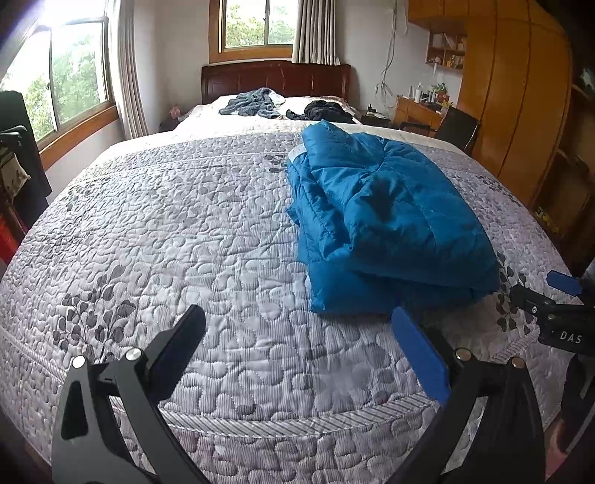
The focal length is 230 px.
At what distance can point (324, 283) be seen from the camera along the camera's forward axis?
0.688 feet

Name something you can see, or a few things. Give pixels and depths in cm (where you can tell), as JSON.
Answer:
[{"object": "dark rack", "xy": [19, 156]}, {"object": "wooden headboard", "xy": [275, 78], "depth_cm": 222.2}, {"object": "wooden wardrobe", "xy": [521, 112]}, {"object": "black chair", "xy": [457, 127], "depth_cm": 146.9}, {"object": "blue quilted jacket", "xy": [387, 223], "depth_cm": 15.1}, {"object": "desk", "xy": [417, 112], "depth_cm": 206.8}]

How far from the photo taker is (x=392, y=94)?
2392 mm

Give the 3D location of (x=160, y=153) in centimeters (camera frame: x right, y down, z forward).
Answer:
(-39.2, -26.4, 53.8)

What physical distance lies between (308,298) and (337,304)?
44mm

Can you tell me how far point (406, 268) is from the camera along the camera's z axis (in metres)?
0.158

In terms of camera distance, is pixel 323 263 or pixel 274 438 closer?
pixel 274 438

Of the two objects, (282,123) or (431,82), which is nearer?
(282,123)

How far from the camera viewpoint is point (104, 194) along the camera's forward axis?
39.7 centimetres

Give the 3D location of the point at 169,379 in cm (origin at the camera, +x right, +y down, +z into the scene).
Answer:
(-4.9, 5.1, 6.7)

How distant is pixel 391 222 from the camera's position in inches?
6.09

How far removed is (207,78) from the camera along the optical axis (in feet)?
6.882

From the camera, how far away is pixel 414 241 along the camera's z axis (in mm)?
150

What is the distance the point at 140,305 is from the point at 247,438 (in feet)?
0.619

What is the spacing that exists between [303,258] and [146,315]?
20.0cm

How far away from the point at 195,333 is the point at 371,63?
3.274 meters

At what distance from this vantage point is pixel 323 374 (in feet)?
0.612

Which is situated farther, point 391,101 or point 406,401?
point 391,101
